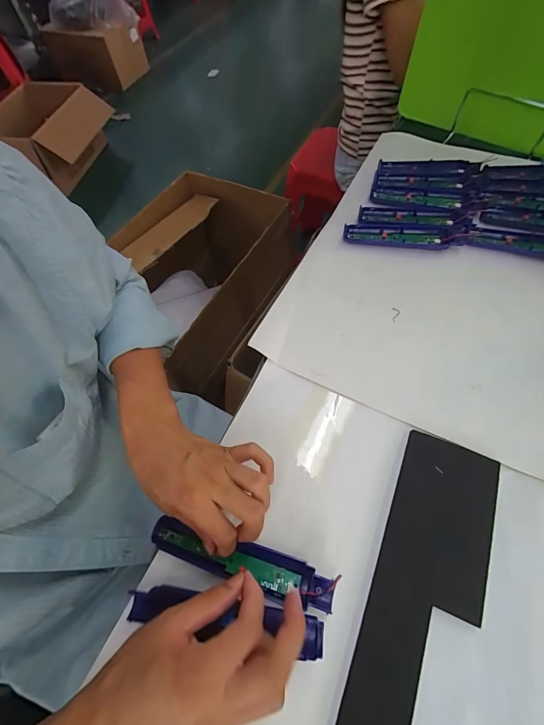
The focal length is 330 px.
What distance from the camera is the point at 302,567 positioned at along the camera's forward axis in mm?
301

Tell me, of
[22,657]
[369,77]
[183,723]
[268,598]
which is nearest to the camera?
[183,723]

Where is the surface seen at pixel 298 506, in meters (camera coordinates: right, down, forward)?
(0.028, 0.152, 0.344)

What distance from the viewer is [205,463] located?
0.288 meters

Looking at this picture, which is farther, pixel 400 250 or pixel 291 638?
pixel 400 250

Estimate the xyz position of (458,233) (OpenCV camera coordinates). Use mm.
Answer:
(280, -194, 490)

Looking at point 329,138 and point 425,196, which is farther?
point 329,138

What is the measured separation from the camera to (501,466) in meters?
0.343

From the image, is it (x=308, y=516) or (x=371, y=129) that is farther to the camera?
(x=371, y=129)

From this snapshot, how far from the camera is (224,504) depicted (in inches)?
10.73

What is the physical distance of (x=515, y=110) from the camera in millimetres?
590

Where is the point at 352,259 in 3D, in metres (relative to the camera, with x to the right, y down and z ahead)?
(0.119, -0.151, 0.480)

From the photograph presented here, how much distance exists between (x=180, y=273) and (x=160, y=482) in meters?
0.943

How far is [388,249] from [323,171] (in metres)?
0.697

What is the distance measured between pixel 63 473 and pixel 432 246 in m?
0.545

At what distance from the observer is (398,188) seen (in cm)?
54.8

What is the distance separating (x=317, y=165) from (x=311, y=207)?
0.248 meters

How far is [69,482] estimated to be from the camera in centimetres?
31.3

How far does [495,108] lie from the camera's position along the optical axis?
602 mm

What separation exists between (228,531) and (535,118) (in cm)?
82.8

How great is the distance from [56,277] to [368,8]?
86.8cm

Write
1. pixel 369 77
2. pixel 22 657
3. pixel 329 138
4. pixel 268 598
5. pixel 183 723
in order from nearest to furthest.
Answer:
1. pixel 183 723
2. pixel 268 598
3. pixel 22 657
4. pixel 369 77
5. pixel 329 138

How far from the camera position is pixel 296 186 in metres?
1.158
